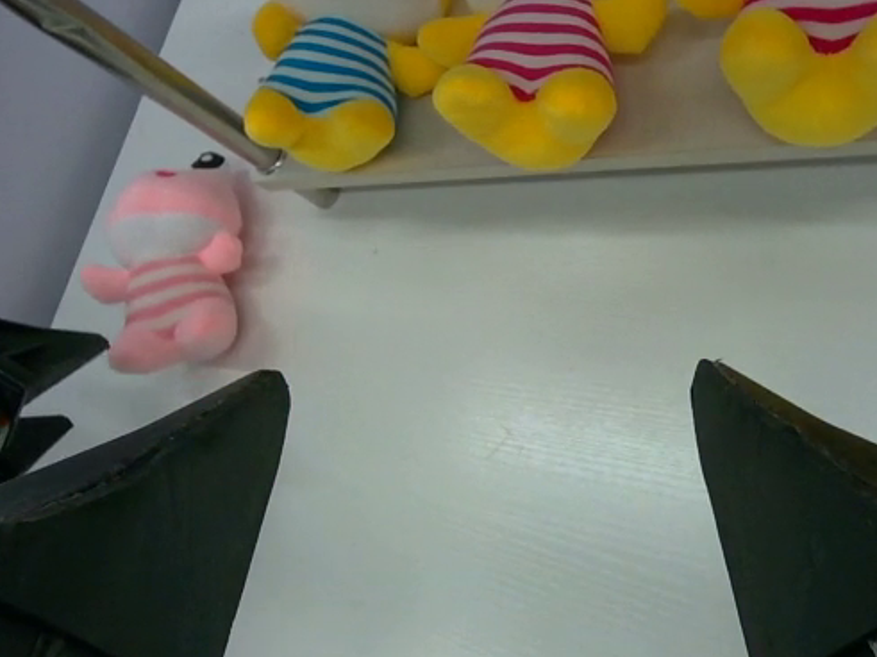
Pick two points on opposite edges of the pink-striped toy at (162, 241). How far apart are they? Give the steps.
Actual size: about 15.6 cm
Edge pixels: (162, 170), (162, 366)
Size in pixels = 366 - 170 = 196 px
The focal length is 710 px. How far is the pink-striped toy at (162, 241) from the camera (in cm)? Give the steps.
Depth = focal length * actual size / size in pixels = 710 * 15.6 / 196 = 56.5 cm
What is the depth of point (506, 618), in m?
0.401
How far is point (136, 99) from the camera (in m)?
0.792
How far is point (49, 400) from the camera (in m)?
0.657
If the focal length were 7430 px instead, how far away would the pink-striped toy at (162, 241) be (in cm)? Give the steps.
Depth = focal length * actual size / size in pixels = 7430 * 15.6 / 196 = 591.4 cm
